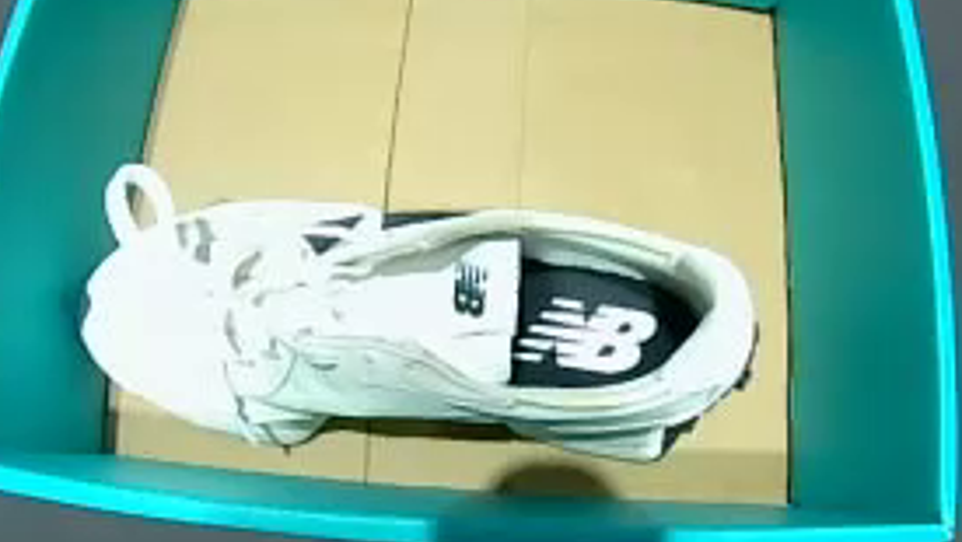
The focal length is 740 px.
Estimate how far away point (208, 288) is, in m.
0.270
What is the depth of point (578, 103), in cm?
37.8
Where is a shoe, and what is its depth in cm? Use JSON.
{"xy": [264, 319], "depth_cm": 25.9}
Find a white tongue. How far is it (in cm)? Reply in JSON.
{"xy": [460, 305], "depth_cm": 25.5}
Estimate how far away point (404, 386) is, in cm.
24.8
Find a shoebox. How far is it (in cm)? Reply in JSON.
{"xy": [404, 5], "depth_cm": 37.3}
